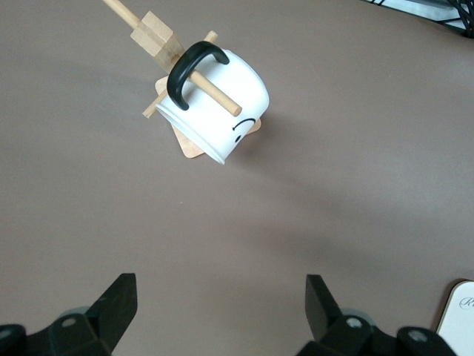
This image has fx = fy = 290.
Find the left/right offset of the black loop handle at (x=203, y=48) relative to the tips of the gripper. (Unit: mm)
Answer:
left 20
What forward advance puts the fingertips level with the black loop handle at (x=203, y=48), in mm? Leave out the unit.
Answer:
89
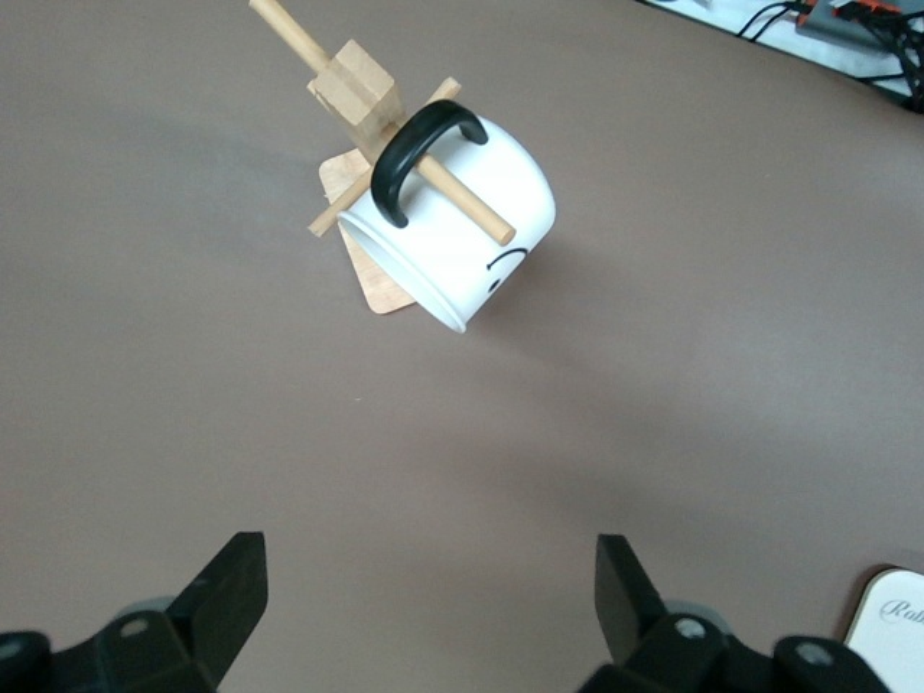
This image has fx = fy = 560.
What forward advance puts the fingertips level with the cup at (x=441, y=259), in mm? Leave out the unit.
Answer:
120
